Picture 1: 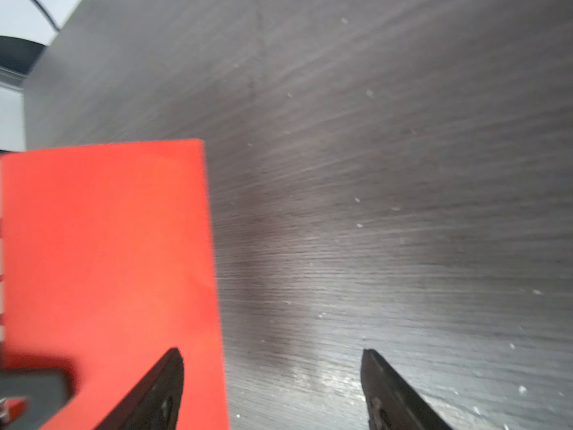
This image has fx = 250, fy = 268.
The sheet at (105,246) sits 12.8cm from the camera.
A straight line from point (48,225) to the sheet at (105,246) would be 2.8cm long.
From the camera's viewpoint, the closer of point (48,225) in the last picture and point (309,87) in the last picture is point (48,225) in the last picture.
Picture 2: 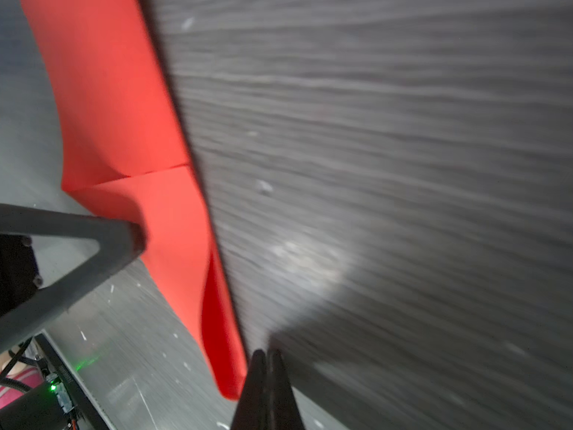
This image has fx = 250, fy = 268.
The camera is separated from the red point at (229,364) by 10.4cm.
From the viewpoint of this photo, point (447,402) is 6.5cm away.
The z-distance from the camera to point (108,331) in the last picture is 18.8cm.
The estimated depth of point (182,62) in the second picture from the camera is 7.7cm.
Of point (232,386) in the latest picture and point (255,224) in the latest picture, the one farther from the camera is point (232,386) in the latest picture.
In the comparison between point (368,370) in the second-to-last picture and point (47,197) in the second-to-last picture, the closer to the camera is point (368,370) in the second-to-last picture.
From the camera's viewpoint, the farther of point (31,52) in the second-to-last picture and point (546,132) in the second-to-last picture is point (31,52) in the second-to-last picture.
